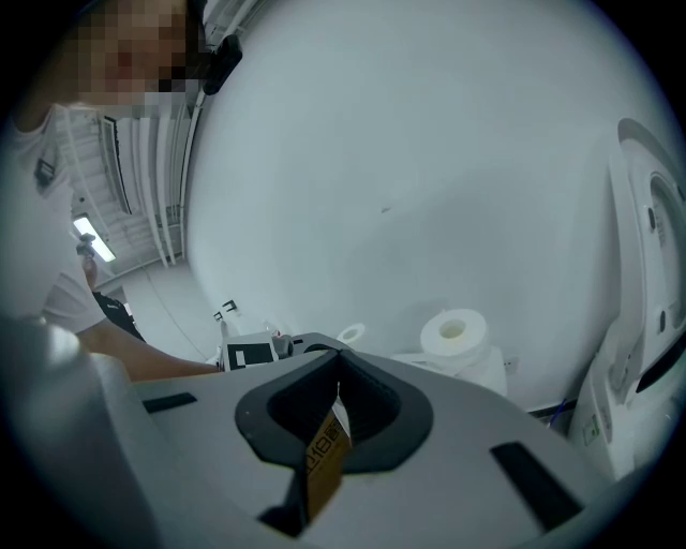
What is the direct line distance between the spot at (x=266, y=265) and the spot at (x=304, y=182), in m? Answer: 0.507 m
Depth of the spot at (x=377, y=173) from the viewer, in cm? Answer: 39.1 cm
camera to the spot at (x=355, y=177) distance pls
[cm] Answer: 42.7 cm
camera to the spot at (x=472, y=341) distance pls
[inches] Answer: 6.7 in
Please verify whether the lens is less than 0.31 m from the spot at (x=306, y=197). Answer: nope
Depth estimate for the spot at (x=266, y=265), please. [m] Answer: 0.835 m
